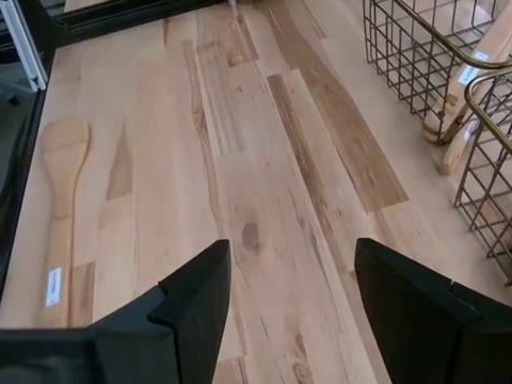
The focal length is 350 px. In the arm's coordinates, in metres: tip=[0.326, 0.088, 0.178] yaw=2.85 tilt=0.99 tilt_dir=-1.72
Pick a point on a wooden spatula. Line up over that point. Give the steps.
Wooden spatula: at (65, 134)
Where the gripper would land: (332, 358)
Offset right in the image ≈ -0.309 m
Offset up in the image ≈ 0.265 m
Image right, in the arm's axes = (cos(yaw), sin(yaw)) = (cos(2.85), sin(2.85)) = (-0.958, 0.287)
Image up, in the arm's axes = (-sin(yaw), cos(yaw)) = (-0.287, -0.958)
Move = offset right × image right + offset up × image up = -0.309 × (-0.958, 0.287) + 0.265 × (-0.287, -0.958) = (0.220, -0.343) m
Target = tip + move = (0.326, 0.088) + (0.220, -0.343) = (0.546, -0.255) m
Length of the move = √(0.220² + (-0.343)²) = 0.407 m
Already lined up (within 0.02 m)? 0.407 ≥ 0.02, so no
